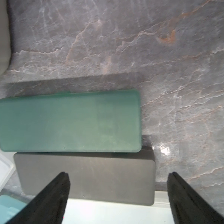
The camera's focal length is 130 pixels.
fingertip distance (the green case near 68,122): 85 millimeters
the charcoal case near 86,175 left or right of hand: Left
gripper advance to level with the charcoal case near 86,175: 48 millimeters
